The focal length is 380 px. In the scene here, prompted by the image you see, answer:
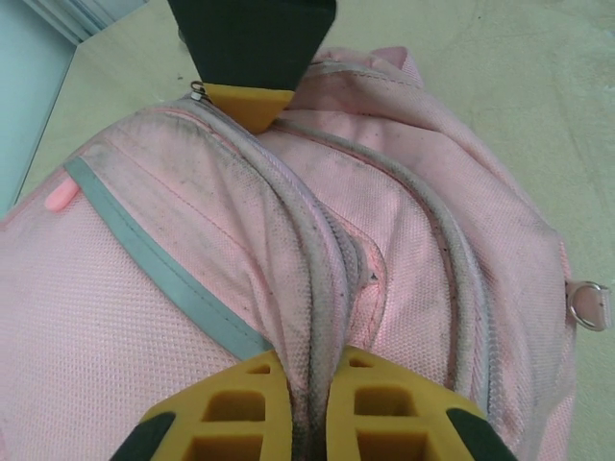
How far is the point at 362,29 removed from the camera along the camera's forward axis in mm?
312

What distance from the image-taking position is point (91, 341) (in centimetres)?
11.9

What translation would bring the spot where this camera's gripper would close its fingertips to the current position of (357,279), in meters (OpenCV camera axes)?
(0.013, -0.021, 0.004)

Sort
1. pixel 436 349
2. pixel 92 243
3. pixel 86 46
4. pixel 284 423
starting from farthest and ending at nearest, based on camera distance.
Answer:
pixel 86 46, pixel 92 243, pixel 436 349, pixel 284 423

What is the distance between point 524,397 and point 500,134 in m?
0.170

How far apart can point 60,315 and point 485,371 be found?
135 mm

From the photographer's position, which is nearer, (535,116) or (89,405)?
(89,405)

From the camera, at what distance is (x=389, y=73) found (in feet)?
0.498

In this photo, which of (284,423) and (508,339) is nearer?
(284,423)

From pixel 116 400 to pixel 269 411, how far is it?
6.8 cm

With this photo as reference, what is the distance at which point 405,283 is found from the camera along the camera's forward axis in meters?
0.100

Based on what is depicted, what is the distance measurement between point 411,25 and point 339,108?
17.6 centimetres

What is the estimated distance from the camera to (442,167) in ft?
0.411

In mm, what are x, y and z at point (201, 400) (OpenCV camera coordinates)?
(-19, 31, 67)

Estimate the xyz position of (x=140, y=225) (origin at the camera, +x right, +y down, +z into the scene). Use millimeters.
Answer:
(-56, -1, 129)

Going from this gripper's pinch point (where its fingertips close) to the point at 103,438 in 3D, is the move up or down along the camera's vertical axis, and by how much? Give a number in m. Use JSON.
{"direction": "down", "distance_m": 0.026}

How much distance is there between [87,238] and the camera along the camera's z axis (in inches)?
5.58

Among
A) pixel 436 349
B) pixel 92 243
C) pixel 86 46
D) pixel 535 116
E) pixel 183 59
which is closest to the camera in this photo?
pixel 436 349

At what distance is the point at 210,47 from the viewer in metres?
0.132

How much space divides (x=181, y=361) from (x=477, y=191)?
102 mm

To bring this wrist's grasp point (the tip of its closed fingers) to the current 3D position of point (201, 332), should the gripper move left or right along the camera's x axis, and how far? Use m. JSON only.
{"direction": "left", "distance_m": 0.029}

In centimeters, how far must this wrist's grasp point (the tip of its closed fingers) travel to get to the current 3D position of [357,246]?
3.4

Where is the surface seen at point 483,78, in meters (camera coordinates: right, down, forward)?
(0.116, -0.097, 0.240)

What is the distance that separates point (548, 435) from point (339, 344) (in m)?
0.088

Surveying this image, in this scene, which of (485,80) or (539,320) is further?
(485,80)

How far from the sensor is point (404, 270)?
0.101 meters

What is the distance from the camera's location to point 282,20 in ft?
0.419
